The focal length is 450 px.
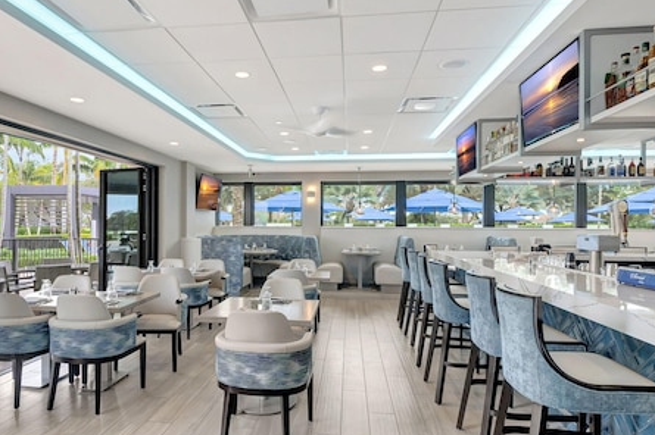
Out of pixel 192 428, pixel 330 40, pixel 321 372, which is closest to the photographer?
pixel 192 428

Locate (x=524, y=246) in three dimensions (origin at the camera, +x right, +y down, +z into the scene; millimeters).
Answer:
(4311, 645, 10176)

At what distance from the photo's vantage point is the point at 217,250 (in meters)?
8.21

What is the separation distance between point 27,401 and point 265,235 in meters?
7.50

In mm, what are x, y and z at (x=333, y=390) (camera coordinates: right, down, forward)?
(43, 1542, 3946)

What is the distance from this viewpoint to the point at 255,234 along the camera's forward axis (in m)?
11.1

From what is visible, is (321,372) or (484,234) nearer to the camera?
(321,372)

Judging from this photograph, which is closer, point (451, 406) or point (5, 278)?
point (451, 406)

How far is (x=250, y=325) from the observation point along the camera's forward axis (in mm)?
2816

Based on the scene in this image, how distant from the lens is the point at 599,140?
3.95 metres

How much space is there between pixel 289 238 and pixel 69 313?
7307mm

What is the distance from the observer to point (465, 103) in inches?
222

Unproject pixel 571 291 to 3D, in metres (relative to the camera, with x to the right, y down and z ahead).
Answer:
(1.37, 0.42, 2.61)

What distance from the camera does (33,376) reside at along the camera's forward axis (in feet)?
13.2

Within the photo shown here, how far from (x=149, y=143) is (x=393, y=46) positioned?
480 cm

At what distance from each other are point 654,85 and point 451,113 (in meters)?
3.39

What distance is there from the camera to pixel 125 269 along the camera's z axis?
5.40m

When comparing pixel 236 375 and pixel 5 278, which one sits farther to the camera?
pixel 5 278

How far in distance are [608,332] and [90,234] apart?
1893 centimetres

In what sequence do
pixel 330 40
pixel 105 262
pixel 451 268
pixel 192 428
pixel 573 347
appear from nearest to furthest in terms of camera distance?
1. pixel 573 347
2. pixel 192 428
3. pixel 330 40
4. pixel 451 268
5. pixel 105 262

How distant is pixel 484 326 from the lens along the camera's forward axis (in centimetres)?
278

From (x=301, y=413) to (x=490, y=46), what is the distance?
3.43 metres

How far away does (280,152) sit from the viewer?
9.20 metres
